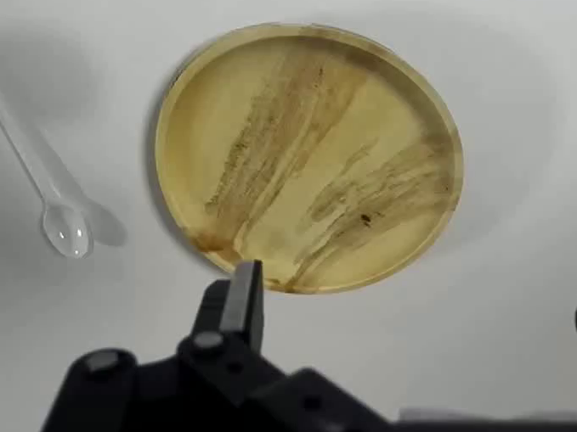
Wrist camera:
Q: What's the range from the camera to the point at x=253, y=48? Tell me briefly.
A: Roughly 18.4 inches from the viewpoint.
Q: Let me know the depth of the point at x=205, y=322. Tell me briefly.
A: Looks like 5.1 inches.
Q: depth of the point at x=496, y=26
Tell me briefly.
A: It's roughly 19.4 inches from the lens.
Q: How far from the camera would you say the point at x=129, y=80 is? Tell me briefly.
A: Depth: 20.1 inches.
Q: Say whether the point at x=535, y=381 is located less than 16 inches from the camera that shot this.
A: No.
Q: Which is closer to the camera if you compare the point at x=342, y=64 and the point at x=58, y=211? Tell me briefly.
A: That would be the point at x=342, y=64.
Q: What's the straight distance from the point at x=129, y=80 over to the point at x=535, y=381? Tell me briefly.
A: The distance is about 22.3 inches.
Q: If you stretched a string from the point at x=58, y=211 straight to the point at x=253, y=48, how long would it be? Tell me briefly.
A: I get 9.7 inches.
